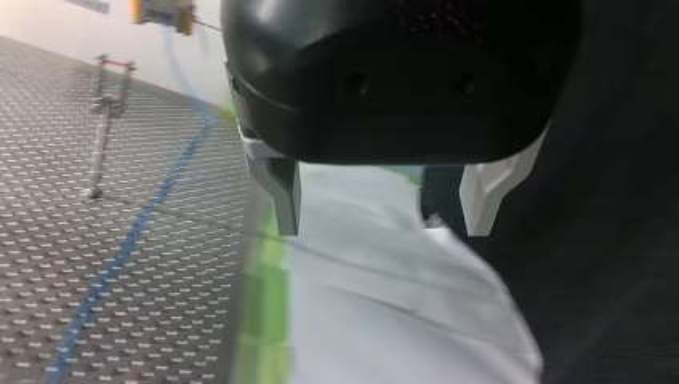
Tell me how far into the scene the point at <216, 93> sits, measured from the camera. The point at <216, 93> sits about 1350 mm away.
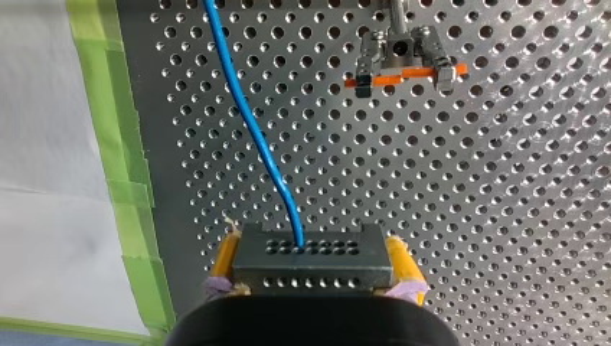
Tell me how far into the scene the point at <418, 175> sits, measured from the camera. The point at <418, 175> sits about 352 mm away.
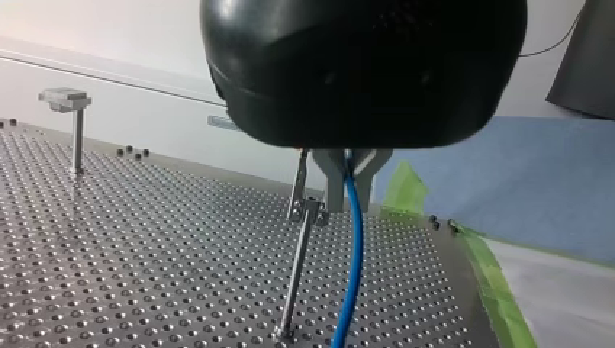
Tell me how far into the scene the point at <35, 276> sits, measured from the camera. The point at <35, 276> sits about 380 mm away.
